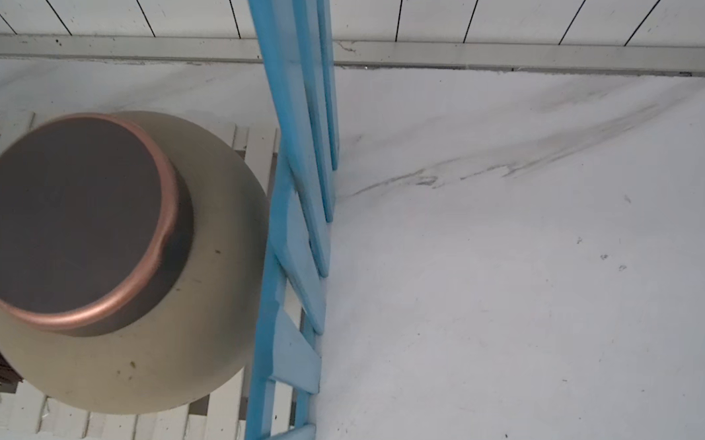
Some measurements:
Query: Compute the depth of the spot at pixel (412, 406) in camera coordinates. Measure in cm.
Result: 27.4
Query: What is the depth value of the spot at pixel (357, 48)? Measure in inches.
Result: 15.4
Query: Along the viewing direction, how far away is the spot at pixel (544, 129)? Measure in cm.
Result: 34.4
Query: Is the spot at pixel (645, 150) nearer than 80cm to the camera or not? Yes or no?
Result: yes
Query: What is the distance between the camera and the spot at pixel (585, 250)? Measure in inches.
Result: 12.3
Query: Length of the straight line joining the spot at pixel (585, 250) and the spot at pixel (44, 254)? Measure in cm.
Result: 31.1
